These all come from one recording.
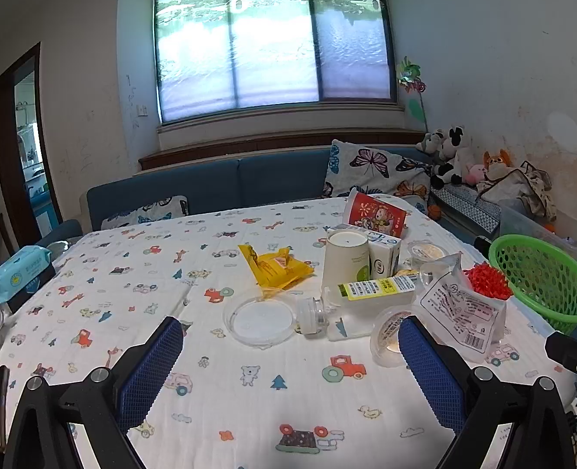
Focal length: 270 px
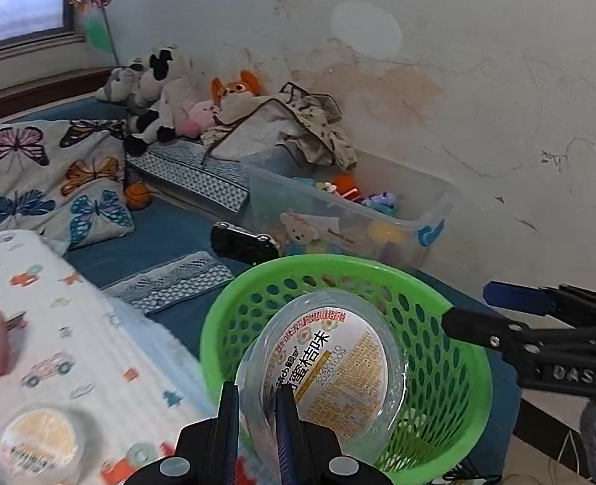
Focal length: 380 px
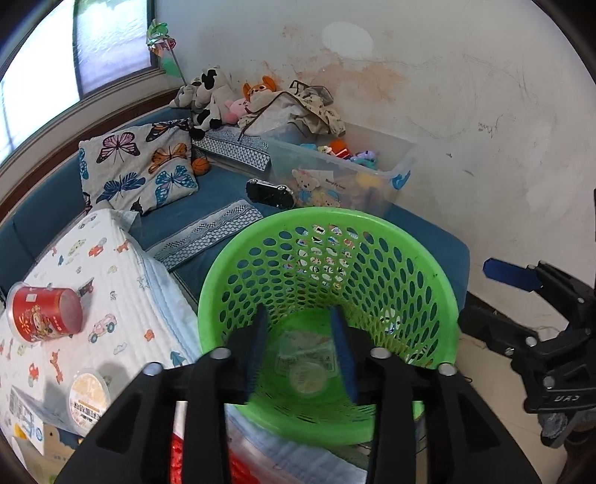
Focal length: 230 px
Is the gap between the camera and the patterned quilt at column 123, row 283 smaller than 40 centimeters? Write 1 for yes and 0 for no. 1
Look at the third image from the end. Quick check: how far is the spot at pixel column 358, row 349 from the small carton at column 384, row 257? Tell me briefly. Looks like 13.1 centimeters.
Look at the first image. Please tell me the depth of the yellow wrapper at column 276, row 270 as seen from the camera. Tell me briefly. 38.0 centimeters, roughly.
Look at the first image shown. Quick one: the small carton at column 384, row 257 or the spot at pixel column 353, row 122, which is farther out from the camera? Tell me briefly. The spot at pixel column 353, row 122 is further.
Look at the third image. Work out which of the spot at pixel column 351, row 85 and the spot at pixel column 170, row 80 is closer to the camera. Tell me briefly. The spot at pixel column 351, row 85 sits closer.
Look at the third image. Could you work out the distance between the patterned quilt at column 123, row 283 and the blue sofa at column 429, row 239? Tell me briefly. Around 82.2 centimeters.
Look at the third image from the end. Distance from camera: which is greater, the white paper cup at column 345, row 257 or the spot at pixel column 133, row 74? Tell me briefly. Looks like the spot at pixel column 133, row 74.
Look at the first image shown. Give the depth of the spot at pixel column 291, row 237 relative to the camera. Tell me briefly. Roughly 53.8 centimeters from the viewpoint.
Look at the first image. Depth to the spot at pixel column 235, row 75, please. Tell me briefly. Depth: 188.6 centimeters.
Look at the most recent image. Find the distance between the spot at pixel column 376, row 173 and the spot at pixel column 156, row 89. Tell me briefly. About 185.1 centimeters.
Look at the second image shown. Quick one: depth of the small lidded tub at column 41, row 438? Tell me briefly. About 18.0 centimeters.
